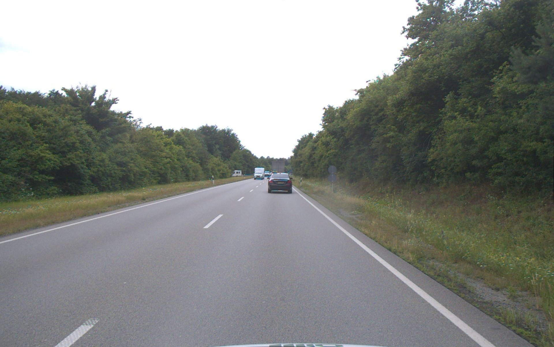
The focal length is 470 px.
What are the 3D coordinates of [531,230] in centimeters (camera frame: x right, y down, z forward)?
(615, 141, 1146)

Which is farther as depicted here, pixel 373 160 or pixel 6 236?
pixel 373 160

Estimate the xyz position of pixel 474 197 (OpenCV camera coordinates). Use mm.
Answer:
(7119, 928, 17192)

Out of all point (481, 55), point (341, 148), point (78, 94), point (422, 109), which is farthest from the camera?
point (78, 94)

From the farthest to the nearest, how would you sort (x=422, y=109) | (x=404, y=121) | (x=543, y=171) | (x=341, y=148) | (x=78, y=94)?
(x=78, y=94)
(x=341, y=148)
(x=404, y=121)
(x=422, y=109)
(x=543, y=171)

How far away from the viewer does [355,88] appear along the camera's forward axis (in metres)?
38.0

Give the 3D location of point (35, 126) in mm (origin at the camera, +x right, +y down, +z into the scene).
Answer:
(-19232, -3281, 36428)

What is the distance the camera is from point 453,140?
1709 centimetres

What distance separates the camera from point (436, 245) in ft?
35.0

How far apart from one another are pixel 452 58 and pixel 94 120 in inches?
1801

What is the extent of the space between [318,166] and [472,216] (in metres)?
59.9

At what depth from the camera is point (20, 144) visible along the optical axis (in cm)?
3063

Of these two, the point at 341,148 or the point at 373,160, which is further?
the point at 341,148

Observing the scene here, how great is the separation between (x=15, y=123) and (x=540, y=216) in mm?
33374

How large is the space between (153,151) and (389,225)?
200ft

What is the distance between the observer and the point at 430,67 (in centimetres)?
2082

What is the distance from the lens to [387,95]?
27816mm

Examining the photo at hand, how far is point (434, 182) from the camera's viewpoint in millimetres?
22328

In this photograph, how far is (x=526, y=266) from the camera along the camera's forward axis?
7176 millimetres

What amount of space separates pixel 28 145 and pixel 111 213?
1861cm

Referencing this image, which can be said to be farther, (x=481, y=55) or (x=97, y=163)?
(x=97, y=163)

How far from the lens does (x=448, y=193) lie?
64.8ft

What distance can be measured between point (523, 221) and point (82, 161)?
3134 cm
